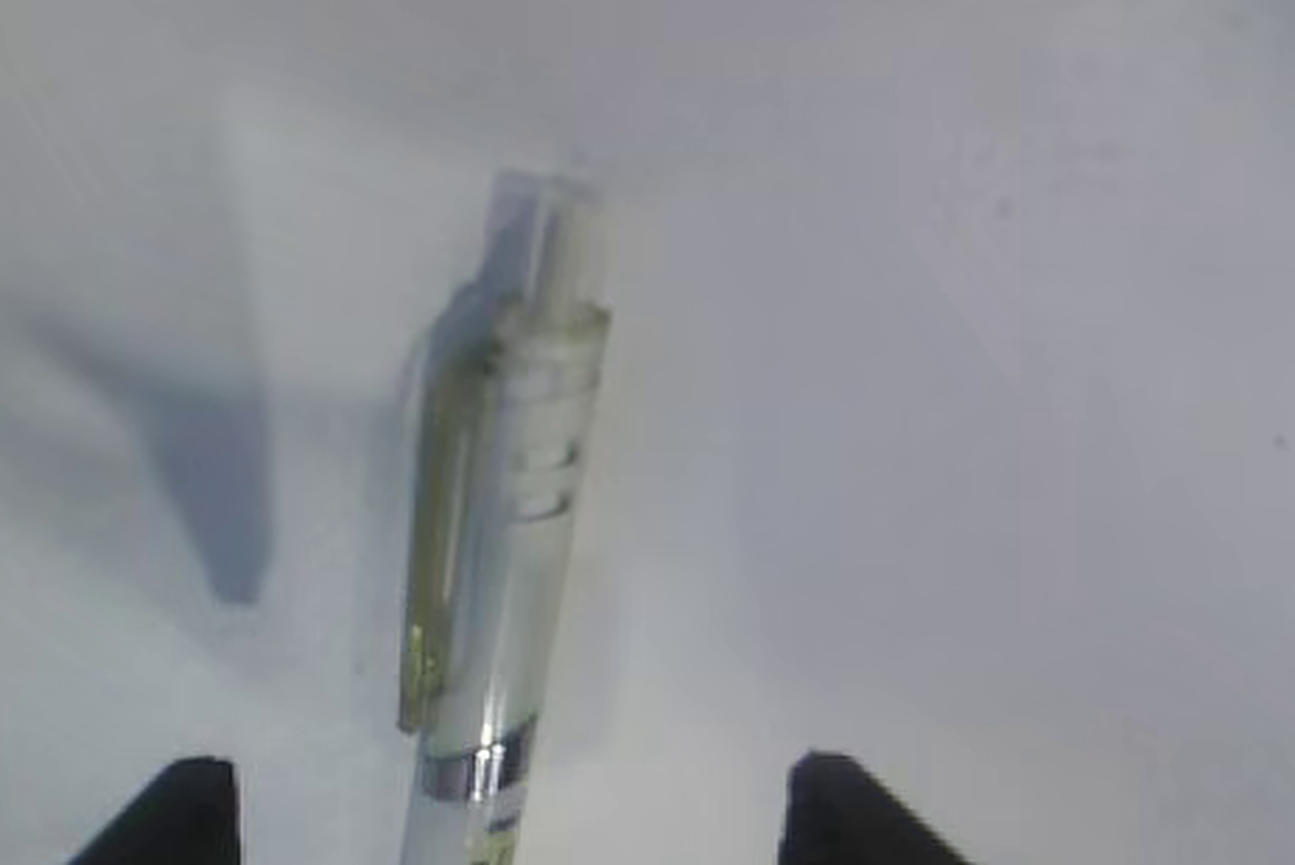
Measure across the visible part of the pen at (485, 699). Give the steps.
Real size ≈ 1.4 cm
Edge pixels: (401, 685), (538, 709)
Size in pixels = √((538 - 401)² + (709 - 685)²) = 139 px
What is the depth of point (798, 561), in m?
0.14
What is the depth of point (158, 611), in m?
0.14
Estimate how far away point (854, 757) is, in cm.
15.2
